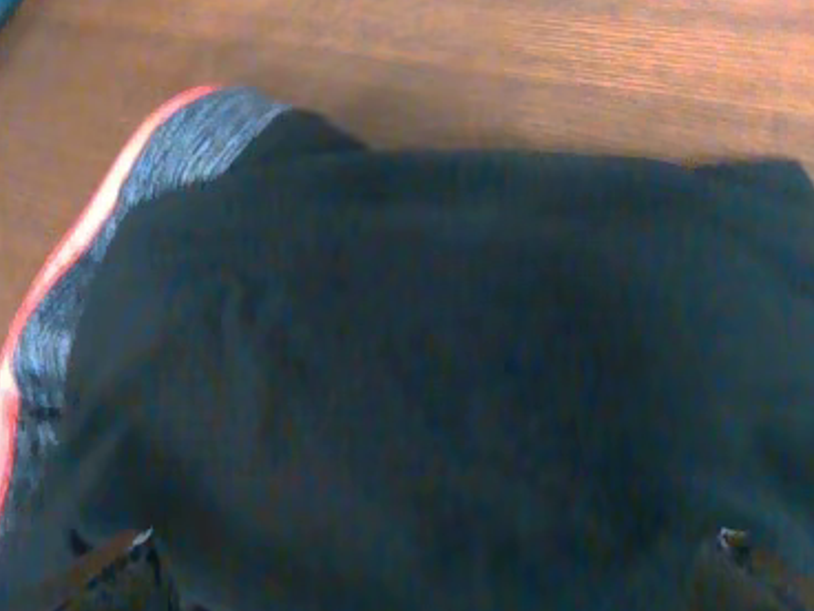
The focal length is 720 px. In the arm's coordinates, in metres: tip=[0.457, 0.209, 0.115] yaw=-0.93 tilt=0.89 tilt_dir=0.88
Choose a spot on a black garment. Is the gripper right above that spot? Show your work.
Black garment: pixel (461, 370)
Going straight down, the gripper lands at: (534, 598)
Error right in the image ≈ -0.015 m
Error up in the image ≈ 0.057 m
Image right, in the arm's axes = (cos(yaw), sin(yaw)) = (cos(-0.93), sin(-0.93)) = (0.598, -0.802)
Image up, in the arm's axes = (-sin(yaw), cos(yaw)) = (0.802, 0.598)
Move = error right * image right + error up * image up = -0.015 * (0.598, -0.802) + 0.057 * (0.802, 0.598) = (0.037, 0.046) m
Goal = tip + move = (0.457, 0.209) + (0.037, 0.046) = (0.494, 0.255) m
Length of the move = sqrt(0.037^2 + 0.046^2) = 0.059 m
Lined up (within 0.02 m)? 0.059 >= 0.02, so no
